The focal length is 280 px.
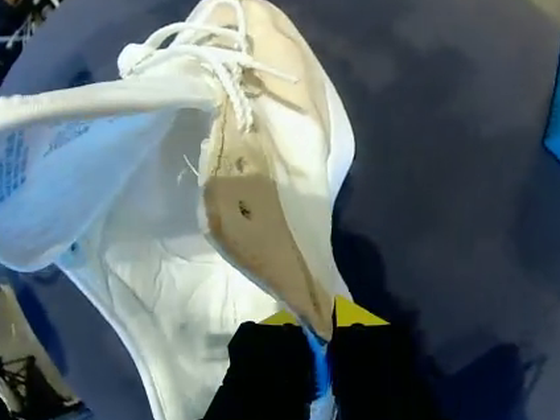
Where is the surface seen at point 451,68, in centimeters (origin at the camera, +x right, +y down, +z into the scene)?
(18.8, -16.1, 24.0)

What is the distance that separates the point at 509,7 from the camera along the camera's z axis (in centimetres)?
23.9

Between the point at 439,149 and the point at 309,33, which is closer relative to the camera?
the point at 439,149

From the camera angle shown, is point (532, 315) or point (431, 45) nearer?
point (532, 315)

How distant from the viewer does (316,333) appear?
0.089 meters

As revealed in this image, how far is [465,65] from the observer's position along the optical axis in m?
0.238

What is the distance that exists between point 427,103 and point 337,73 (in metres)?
0.098

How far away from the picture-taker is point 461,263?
0.704ft

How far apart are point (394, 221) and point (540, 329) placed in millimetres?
231

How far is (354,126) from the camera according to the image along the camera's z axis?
24.4 centimetres

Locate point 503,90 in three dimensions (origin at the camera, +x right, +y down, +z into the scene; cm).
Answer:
(26.1, -14.2, 22.7)

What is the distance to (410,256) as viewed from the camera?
0.223 m

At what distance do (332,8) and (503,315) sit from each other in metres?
0.399

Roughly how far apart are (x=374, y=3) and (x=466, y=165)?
0.765 feet

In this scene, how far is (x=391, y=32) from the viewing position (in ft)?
0.835

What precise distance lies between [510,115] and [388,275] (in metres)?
0.235

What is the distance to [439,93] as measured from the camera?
238 millimetres

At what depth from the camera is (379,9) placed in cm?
26.1

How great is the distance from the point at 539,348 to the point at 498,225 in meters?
0.170

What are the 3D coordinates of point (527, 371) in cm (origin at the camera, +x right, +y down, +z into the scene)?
(27.0, 19.8, 18.1)
